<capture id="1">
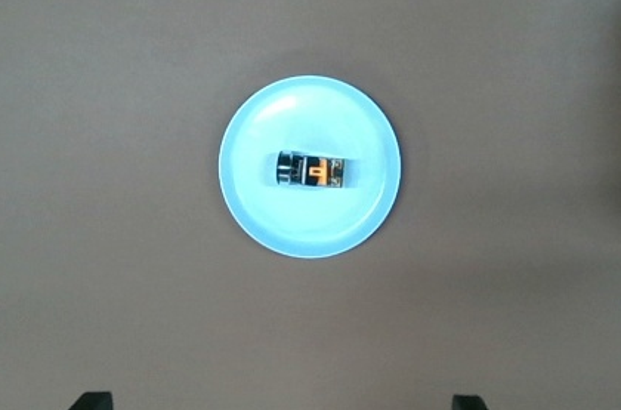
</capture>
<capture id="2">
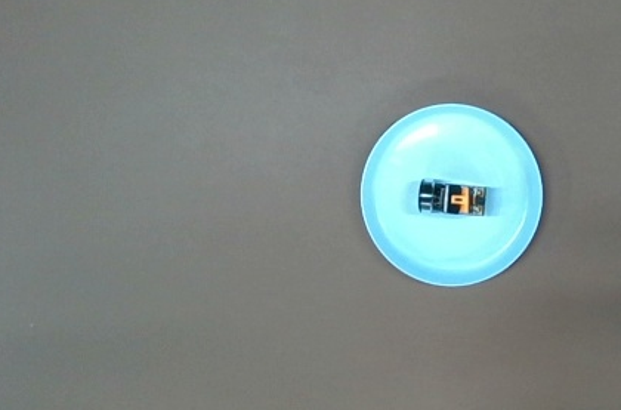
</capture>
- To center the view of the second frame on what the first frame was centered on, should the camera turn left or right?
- Right
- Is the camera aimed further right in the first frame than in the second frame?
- Yes
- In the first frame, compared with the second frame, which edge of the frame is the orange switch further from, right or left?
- Right
